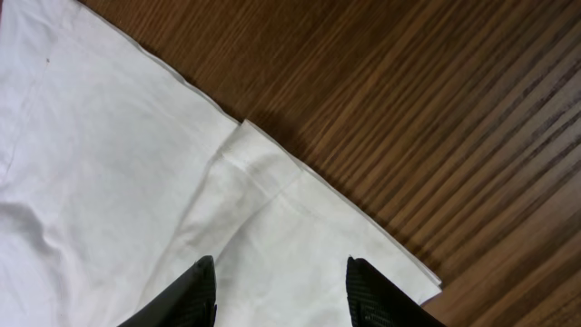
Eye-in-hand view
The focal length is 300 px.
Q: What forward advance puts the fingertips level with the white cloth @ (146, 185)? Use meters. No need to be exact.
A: 0.11 m
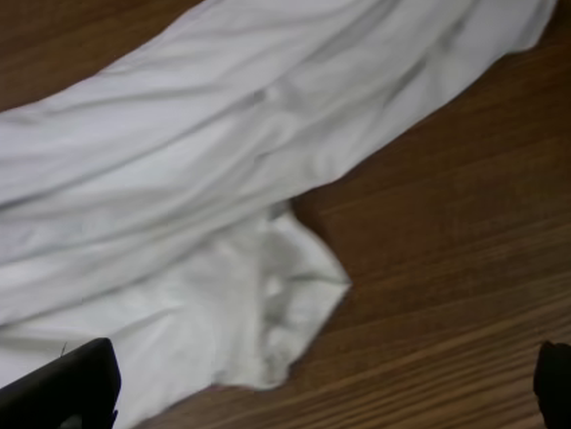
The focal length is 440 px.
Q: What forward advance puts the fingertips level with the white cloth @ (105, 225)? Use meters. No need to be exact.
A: 0.16 m
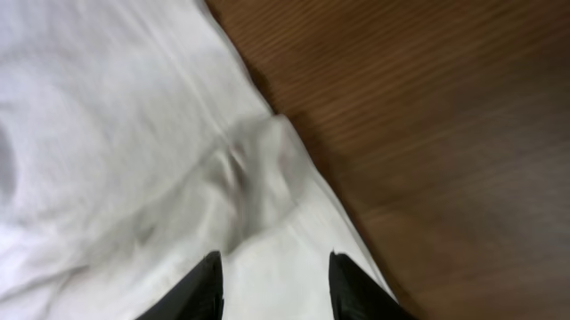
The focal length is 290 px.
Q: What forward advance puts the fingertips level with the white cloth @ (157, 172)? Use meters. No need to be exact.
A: 0.06 m
